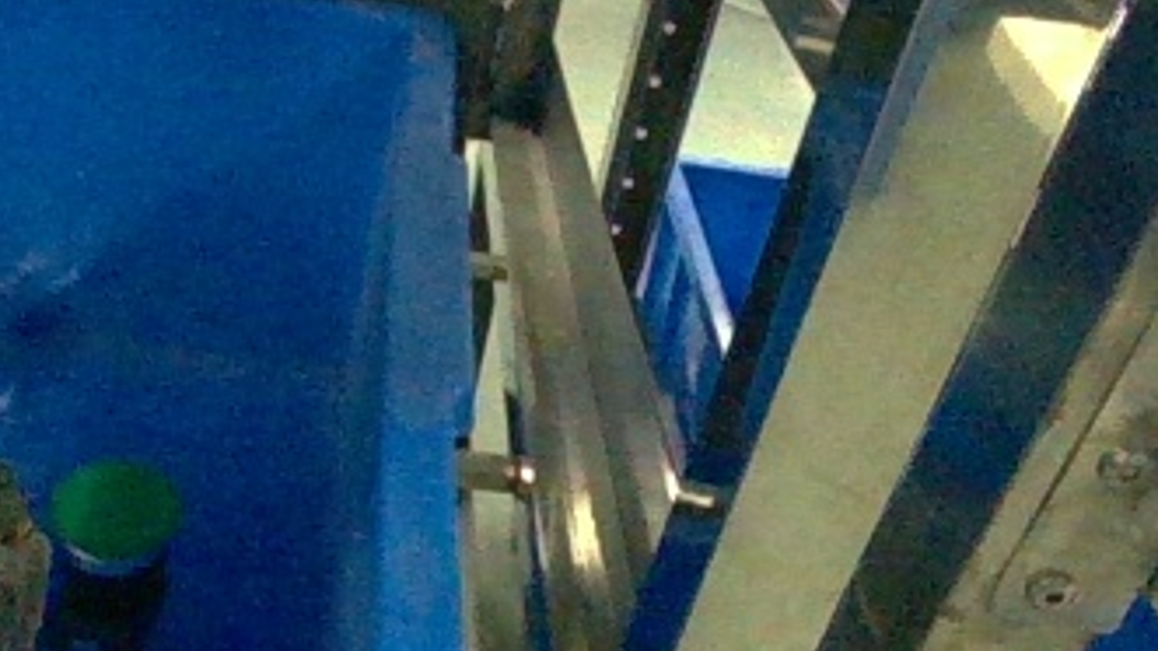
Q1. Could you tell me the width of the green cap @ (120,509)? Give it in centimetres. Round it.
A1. 4 cm

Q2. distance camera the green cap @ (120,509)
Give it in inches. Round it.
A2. 16 in

